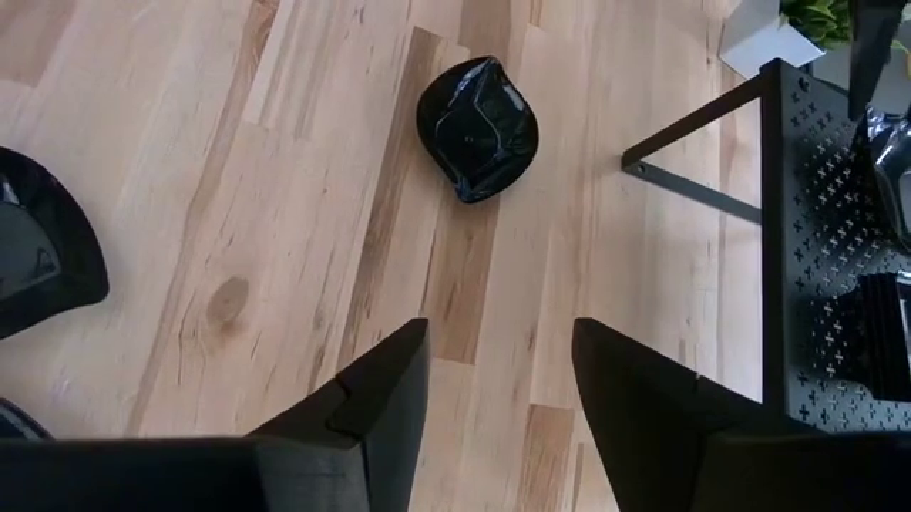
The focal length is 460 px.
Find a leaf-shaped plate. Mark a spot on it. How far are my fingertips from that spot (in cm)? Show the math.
Where the fingertips would meet: pixel (509, 334), depth ≈ 10.9 cm
Leaf-shaped plate: pixel (478, 128), depth ≈ 30.8 cm
Forward = object depth - fingertip depth = 30.8 - 10.9 = 19.9 cm
Right of the fingertips ≈ -0.1 cm
Down from the fingertips ≈ -10.3 cm
Distance = √(forward² + right² + down²) = √(19.9² + (-0.1)² + (-10.3)²) = 22.4 cm
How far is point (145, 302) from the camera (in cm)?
24.0
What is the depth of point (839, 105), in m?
0.286
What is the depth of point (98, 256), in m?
0.216
